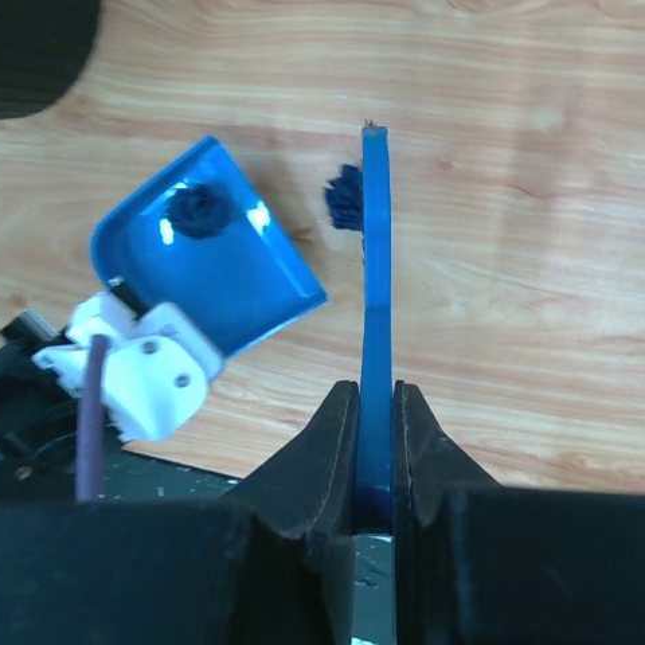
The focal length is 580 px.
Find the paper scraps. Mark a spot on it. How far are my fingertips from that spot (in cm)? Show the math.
Where the fingertips would meet: pixel (350, 389), depth ~ 14.9 cm
Paper scraps: pixel (344, 199), depth ~ 38.8 cm
Ahead = object depth - fingertip depth = 38.8 - 14.9 = 23.9 cm
Right of the fingertips ~ -1.3 cm
Down from the fingertips ~ -9.9 cm
Distance = sqrt(ahead**2 + right**2 + down**2) = sqrt(23.9**2 + (-1.3)**2 + (-9.9)**2) = 25.9 cm
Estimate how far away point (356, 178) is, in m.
0.38
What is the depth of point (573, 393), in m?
0.39
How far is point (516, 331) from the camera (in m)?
0.39
